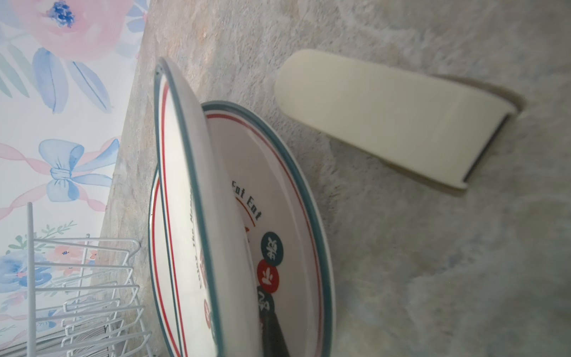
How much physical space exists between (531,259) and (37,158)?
1.822ft

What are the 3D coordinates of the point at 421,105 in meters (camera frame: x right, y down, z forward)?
(0.035, -0.018, 0.070)

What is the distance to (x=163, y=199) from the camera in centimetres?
18.3

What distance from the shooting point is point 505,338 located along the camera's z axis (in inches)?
3.28

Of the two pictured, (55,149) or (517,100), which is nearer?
(517,100)

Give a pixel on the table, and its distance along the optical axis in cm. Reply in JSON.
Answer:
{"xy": [463, 272], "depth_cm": 9.0}

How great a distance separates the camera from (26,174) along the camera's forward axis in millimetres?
349

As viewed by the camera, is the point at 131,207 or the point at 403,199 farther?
the point at 131,207

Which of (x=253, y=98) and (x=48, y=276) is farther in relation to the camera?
(x=48, y=276)

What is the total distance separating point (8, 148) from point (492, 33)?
0.541m

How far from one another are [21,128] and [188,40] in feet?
1.058

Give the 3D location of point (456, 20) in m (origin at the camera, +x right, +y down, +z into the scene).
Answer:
(0.057, -0.050, 0.094)

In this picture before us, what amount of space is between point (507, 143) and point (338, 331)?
9.6 centimetres

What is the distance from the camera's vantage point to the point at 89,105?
0.345 metres

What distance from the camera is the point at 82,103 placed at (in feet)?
1.108

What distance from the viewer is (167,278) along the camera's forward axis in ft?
0.646

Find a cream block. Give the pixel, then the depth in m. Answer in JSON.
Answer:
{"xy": [389, 117], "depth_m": 0.073}

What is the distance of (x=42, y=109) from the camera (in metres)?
0.310

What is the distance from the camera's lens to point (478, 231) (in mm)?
88
